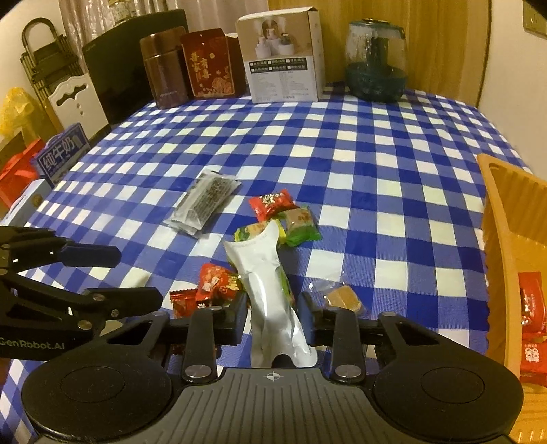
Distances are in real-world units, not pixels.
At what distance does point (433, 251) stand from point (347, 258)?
0.082m

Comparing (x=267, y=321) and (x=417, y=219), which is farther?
(x=417, y=219)

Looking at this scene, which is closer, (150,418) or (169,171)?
(150,418)

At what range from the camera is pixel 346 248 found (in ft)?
0.688

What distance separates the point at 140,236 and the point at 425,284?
0.278 m

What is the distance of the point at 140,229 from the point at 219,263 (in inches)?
4.52

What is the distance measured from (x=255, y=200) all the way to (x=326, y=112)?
9.93 inches

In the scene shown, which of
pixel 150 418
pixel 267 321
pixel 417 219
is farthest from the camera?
pixel 417 219

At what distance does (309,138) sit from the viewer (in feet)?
1.105

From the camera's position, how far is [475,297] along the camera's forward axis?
0.515 feet

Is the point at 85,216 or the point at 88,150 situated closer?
the point at 85,216

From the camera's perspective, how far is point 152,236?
251mm

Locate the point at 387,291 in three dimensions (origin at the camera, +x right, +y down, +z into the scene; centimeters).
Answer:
(8.8, 4.2, 17.8)

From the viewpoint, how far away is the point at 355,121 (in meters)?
0.364

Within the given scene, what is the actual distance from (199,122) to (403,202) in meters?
0.374

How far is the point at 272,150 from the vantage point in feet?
1.075

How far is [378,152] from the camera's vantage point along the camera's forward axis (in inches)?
11.78

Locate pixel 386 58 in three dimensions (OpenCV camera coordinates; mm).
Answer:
(205, -318, 343)

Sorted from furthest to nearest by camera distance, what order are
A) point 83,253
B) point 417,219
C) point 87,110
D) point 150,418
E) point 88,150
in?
point 87,110 > point 88,150 > point 417,219 > point 83,253 > point 150,418

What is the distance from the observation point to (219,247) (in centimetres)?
22.7

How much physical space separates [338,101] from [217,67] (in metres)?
0.260

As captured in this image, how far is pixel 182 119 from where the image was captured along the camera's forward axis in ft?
1.481

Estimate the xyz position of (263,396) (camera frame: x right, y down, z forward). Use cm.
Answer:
(-0.2, 3.5, 4.9)
